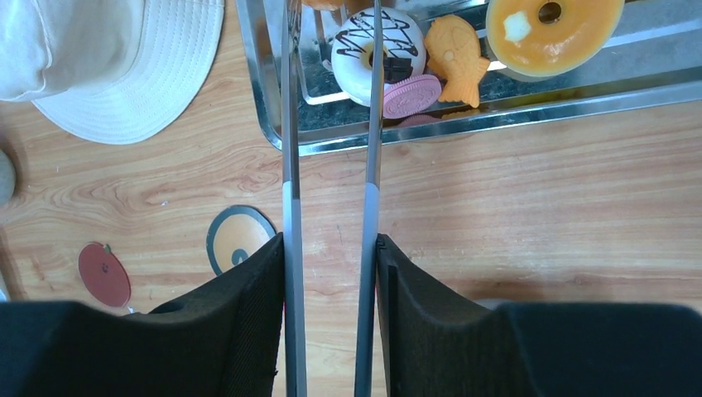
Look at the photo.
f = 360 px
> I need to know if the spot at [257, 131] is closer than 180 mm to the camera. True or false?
false
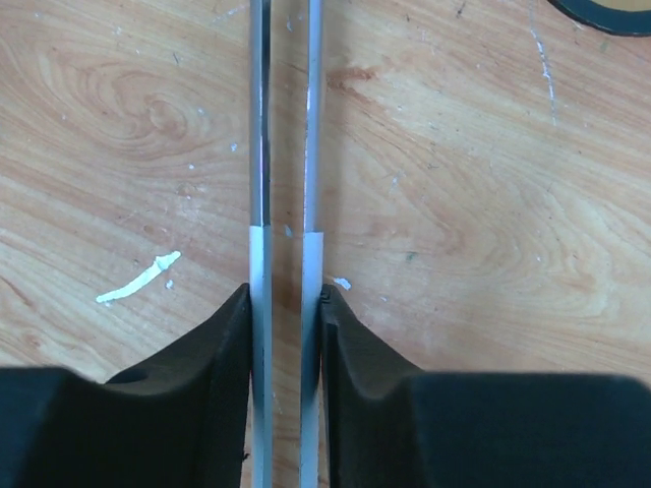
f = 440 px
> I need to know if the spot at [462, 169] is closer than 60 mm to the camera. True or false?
false
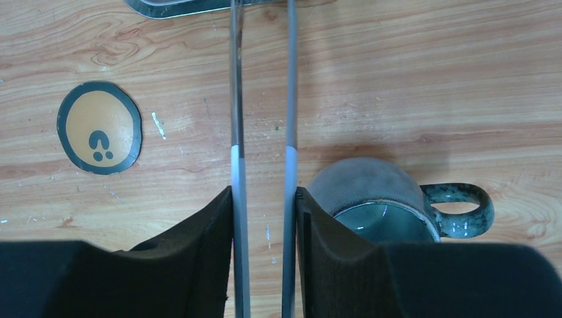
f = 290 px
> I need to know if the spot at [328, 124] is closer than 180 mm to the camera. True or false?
false
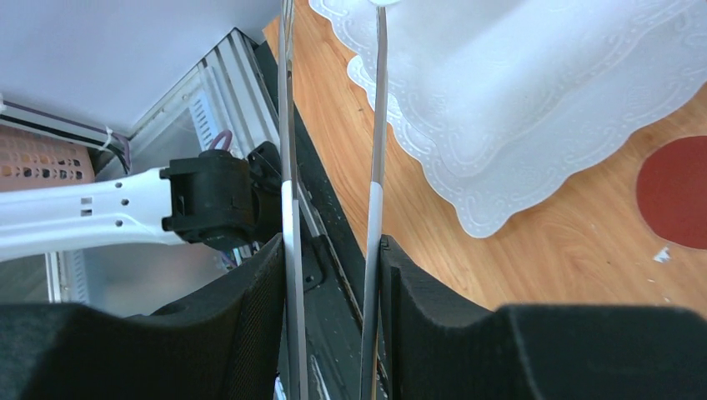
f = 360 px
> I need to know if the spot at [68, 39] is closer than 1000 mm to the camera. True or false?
true
